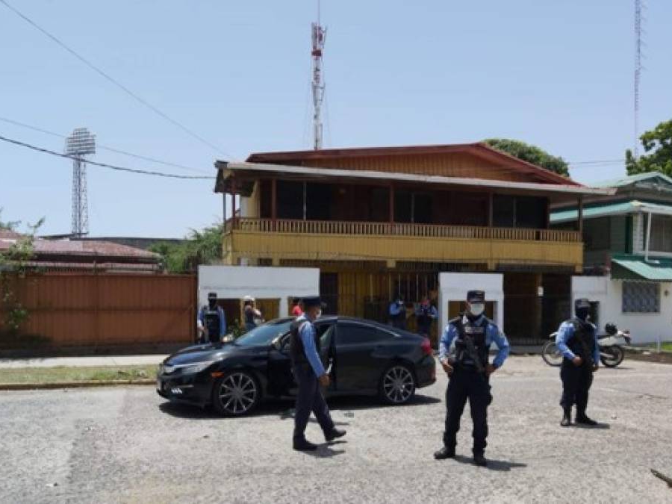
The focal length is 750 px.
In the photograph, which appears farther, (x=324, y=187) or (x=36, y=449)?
(x=324, y=187)

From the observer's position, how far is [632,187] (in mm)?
27292

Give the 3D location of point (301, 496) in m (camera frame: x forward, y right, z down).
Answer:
(5.89, -0.27, 1.93)

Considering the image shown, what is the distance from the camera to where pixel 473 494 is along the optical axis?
238 inches

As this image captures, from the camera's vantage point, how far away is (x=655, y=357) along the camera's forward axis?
20769 mm

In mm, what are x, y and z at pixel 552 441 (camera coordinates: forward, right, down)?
(8282, 2371, 2082)

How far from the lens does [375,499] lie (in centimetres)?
585

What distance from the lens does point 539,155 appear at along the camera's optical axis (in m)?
43.1

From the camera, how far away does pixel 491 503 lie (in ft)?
19.1

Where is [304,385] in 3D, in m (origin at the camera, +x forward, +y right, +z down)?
(7.68, -0.33, 1.38)

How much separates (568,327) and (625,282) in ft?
53.9

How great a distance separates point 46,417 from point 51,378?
416 cm

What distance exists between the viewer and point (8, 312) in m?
17.2

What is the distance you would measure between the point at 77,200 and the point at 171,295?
166 feet

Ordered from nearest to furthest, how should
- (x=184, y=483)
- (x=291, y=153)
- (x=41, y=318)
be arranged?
(x=184, y=483)
(x=41, y=318)
(x=291, y=153)

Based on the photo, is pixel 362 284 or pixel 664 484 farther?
pixel 362 284

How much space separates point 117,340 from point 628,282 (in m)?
16.4

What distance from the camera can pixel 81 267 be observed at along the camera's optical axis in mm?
25322

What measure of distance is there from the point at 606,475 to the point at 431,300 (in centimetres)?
1445

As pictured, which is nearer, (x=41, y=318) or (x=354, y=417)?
(x=354, y=417)

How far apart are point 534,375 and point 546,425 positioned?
652cm

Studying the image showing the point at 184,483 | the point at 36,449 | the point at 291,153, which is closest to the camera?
the point at 184,483

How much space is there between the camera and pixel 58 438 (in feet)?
26.2
